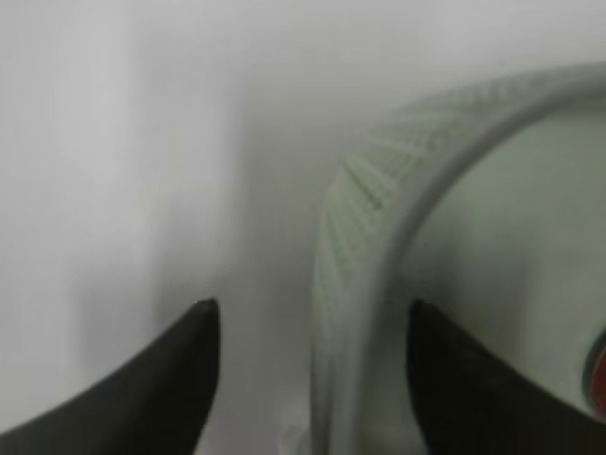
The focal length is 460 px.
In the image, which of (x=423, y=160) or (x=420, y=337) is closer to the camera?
(x=420, y=337)

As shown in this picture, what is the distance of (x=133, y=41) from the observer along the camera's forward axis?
0.129 m

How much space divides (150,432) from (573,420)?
6.2cm

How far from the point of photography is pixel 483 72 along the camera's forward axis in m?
0.142

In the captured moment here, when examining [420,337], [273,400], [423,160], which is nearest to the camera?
[420,337]

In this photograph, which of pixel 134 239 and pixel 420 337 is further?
pixel 134 239

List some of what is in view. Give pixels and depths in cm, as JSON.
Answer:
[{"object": "basket", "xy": [379, 190], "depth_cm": 13.6}]

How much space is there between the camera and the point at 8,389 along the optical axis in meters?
0.151

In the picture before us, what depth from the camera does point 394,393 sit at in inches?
5.87

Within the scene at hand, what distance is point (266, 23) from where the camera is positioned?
131 mm

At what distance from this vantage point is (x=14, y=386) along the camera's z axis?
15.1 centimetres

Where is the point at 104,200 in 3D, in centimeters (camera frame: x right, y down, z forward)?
(-6.0, -0.4, 13.9)

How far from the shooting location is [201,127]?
13.7cm

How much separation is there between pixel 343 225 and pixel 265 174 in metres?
0.028

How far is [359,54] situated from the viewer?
136 millimetres

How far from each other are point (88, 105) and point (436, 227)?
107 millimetres

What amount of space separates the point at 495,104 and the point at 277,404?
0.395ft

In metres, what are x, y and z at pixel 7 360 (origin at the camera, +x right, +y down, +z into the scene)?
(-0.095, 0.046, 0.149)
